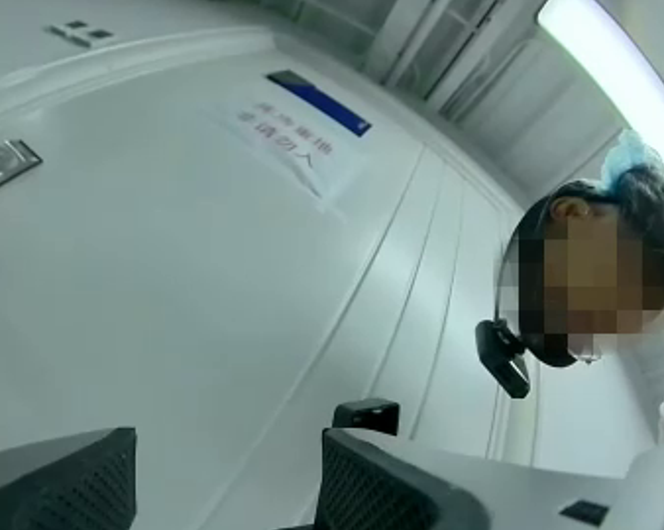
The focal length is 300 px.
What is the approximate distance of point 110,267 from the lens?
0.24 metres

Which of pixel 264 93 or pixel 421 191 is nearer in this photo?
pixel 264 93

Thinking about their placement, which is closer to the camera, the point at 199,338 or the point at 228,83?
the point at 199,338

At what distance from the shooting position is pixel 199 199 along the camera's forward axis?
349 mm

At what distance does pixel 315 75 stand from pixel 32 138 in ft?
2.51

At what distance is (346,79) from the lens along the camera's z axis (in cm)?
88.3

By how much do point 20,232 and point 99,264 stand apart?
103 mm

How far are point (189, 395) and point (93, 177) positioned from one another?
29.4 cm

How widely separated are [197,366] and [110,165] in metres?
0.29

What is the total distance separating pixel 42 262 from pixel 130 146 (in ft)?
0.71

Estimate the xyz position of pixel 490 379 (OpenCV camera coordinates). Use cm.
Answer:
(26.8, 18.1, 47.5)

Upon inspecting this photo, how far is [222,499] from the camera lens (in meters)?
0.20

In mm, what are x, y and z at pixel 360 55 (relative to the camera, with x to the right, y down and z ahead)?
(172, -900, 1193)

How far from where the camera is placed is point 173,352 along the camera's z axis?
238 millimetres

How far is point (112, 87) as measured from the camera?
388 millimetres

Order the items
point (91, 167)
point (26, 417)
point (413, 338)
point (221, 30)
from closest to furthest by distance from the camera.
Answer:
1. point (26, 417)
2. point (91, 167)
3. point (413, 338)
4. point (221, 30)

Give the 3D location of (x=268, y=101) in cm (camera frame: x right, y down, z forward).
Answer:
(-11.7, -35.2, 58.3)

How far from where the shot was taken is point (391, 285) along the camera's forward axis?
0.45m

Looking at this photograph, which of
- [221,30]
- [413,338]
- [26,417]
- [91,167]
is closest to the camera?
[26,417]

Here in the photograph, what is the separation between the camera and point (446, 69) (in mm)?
1092

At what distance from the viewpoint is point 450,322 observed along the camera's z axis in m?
0.49

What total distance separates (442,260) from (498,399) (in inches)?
10.12

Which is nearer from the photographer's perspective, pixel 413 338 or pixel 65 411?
pixel 65 411
